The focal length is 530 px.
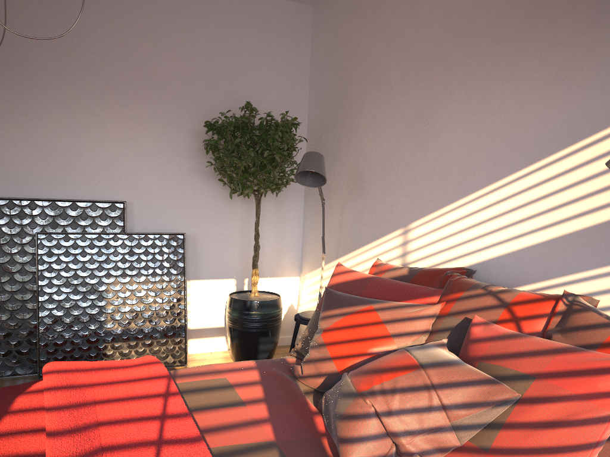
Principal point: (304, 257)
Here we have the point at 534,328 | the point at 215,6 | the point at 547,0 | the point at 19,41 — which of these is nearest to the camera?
the point at 534,328

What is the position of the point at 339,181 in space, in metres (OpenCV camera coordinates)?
(0.26, -0.58, 4.04)

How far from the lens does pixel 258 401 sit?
2.10 meters

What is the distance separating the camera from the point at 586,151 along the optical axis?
7.10 ft

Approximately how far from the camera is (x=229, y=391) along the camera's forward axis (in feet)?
7.07

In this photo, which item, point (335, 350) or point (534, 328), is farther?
point (335, 350)

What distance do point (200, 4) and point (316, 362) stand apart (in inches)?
120

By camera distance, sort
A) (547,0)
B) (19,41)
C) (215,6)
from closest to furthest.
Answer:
(547,0)
(19,41)
(215,6)

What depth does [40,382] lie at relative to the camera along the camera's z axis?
226cm

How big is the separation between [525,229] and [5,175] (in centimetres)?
333

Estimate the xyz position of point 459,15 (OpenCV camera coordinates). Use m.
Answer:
(0.83, -1.30, 2.83)

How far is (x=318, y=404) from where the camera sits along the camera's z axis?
2151 millimetres

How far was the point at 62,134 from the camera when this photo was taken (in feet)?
12.3

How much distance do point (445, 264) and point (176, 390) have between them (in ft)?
5.53

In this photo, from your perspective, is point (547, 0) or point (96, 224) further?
point (96, 224)

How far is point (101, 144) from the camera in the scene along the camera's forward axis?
386cm

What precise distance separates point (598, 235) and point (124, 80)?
129 inches

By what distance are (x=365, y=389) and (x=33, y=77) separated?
10.6 feet

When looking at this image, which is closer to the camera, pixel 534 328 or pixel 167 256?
pixel 534 328

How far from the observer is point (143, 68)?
3912mm

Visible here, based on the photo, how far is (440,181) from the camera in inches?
117

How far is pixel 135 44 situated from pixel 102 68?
302 millimetres

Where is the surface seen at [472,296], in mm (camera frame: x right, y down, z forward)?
(739, 173, 2333)
